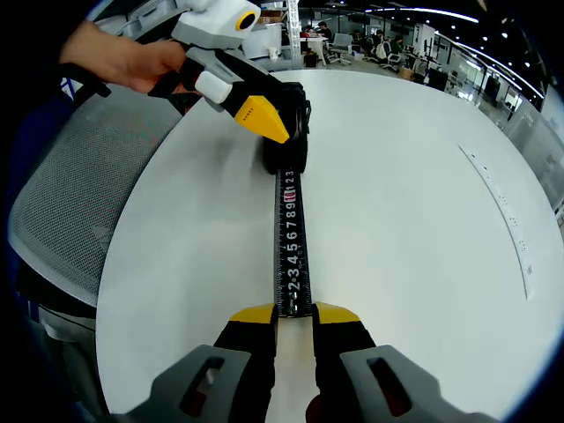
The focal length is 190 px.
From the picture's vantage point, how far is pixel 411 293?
0.390 feet

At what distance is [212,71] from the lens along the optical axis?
0.111 meters

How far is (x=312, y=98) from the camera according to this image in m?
0.318

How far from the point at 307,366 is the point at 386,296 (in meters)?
0.079

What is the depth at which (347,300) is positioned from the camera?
124 millimetres

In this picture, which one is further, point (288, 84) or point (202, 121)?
point (202, 121)

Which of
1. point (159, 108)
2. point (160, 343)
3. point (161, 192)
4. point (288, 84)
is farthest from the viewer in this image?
point (159, 108)

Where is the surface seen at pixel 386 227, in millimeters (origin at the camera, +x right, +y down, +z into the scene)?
(88, 11, 154)

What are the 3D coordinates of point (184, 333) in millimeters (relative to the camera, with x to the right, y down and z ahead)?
(-87, 98, 115)

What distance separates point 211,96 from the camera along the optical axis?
12.1 centimetres

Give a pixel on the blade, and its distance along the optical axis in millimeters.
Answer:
(292, 239), 140 millimeters

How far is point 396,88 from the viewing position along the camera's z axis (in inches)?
14.76

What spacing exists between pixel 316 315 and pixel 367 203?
119mm

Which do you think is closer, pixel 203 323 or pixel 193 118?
pixel 203 323

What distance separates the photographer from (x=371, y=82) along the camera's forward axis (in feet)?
1.291

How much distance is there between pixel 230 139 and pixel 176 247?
0.563 feet

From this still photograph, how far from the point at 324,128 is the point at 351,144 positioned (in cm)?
5.1

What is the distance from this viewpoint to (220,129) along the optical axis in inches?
10.86
